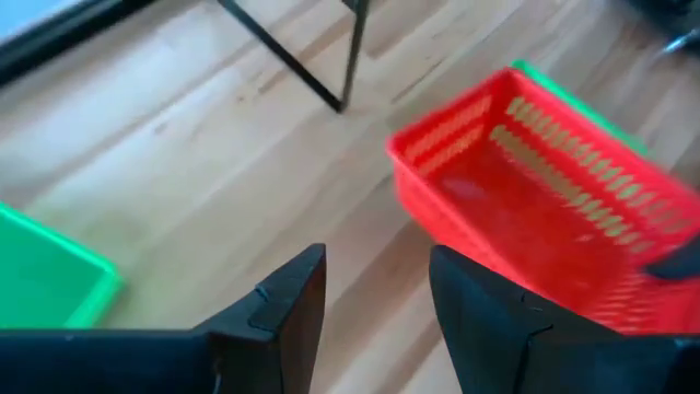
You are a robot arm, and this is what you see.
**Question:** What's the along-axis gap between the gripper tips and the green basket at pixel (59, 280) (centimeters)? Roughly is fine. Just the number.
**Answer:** 13

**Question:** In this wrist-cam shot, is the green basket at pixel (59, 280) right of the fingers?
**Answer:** No.

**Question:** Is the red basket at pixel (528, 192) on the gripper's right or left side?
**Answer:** right

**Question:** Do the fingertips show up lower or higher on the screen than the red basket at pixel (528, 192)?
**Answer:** Lower.

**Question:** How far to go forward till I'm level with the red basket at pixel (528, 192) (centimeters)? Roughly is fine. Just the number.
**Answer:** 22

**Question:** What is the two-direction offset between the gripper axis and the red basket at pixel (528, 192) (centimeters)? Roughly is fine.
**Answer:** 16 right, 5 down

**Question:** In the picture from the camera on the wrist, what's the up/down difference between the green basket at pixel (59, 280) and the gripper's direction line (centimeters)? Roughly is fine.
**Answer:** 9 down

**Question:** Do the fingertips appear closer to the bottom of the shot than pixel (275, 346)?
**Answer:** No.

